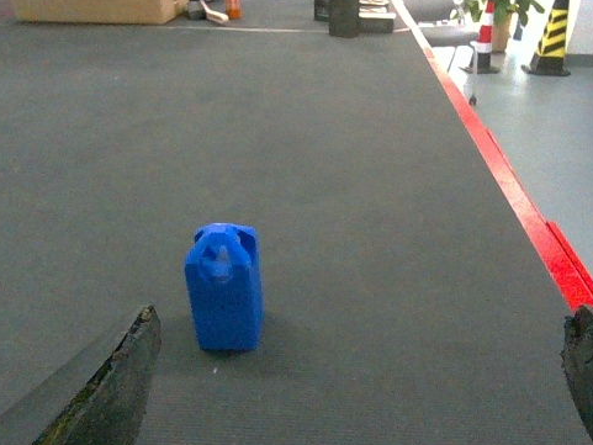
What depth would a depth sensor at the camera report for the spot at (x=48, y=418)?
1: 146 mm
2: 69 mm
2
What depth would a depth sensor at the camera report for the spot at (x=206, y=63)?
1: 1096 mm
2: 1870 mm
1
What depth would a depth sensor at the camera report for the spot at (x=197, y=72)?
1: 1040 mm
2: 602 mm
1
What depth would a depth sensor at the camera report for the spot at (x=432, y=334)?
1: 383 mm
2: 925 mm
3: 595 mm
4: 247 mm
1
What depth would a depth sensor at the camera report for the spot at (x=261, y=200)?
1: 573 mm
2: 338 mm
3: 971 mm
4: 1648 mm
1
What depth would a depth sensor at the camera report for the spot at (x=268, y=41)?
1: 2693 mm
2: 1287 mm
2
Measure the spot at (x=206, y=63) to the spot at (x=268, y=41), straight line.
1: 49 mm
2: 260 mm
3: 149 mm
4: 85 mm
2
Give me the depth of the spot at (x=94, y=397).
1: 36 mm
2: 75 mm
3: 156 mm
2
